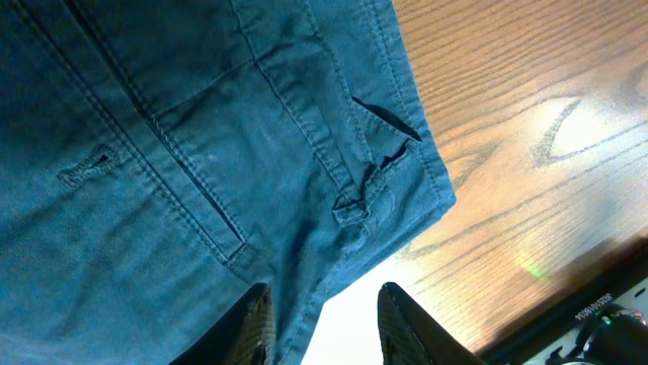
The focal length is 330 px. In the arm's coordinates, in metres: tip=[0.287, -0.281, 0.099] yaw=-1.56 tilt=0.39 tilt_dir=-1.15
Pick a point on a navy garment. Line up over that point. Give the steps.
Navy garment: pixel (221, 163)
Spot straight below the gripper: (258, 187)
Gap right in the image ≈ -0.021 m
Gap up in the image ≈ 0.016 m
Image right, in the arm's axes = (cos(yaw), sin(yaw)) = (cos(-1.56), sin(-1.56)) = (0.011, -1.000)
Image up, in the arm's axes = (-sin(yaw), cos(yaw)) = (1.000, 0.011)
Move = gap right × image right + gap up × image up = -0.021 × (0.011, -1.000) + 0.016 × (1.000, 0.011) = (0.016, 0.021) m
Target = tip + move = (0.287, -0.281) + (0.016, 0.021) = (0.303, -0.260) m
Length of the move = √(0.016² + 0.021²) = 0.026 m
Lined up before moving (within 0.02 m)? 0.026 ≥ 0.02, so no
